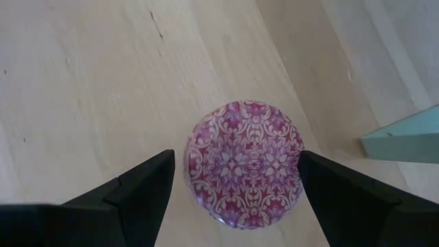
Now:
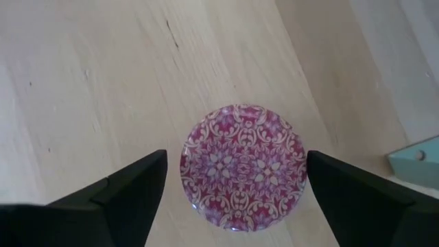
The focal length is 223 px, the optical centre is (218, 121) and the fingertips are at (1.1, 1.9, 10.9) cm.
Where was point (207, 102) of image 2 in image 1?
[194, 94]
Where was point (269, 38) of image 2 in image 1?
[251, 33]
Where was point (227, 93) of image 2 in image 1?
[213, 85]
